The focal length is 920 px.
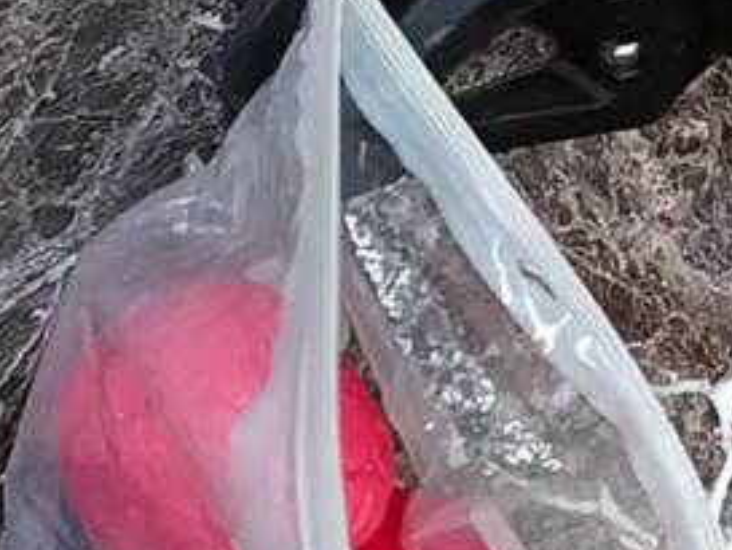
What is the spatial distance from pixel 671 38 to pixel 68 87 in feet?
0.911

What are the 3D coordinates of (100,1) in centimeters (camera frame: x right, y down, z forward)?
(-12.0, -12.4, 39.3)

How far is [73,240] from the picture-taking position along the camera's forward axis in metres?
0.342

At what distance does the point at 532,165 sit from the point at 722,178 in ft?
0.282

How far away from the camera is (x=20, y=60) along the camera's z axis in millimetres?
377

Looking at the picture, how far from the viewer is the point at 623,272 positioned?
0.353 metres

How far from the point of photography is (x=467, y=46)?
0.480ft

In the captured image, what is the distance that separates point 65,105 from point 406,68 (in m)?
0.267

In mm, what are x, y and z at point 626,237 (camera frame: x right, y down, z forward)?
(104, -15, 360)

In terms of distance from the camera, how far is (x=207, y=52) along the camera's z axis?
1.260 feet

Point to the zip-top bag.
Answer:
(618, 527)

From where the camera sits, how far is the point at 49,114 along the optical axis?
1.200ft

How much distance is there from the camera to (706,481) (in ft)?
1.043

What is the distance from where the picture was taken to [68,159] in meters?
0.357
